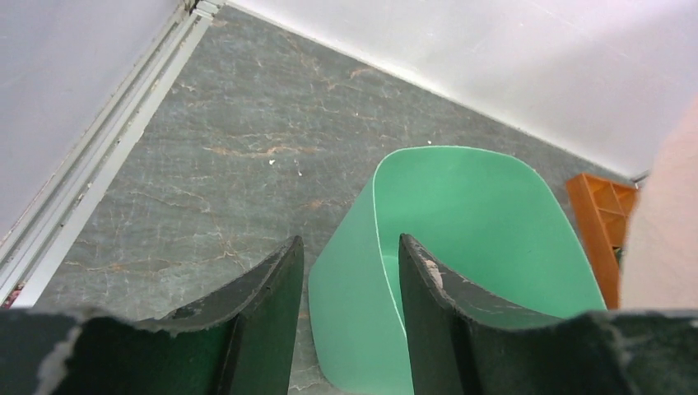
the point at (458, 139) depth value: 750 mm
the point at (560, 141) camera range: 882 mm
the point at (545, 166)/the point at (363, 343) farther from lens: The point at (545, 166)
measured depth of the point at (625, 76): 731 mm
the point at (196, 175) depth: 501 mm
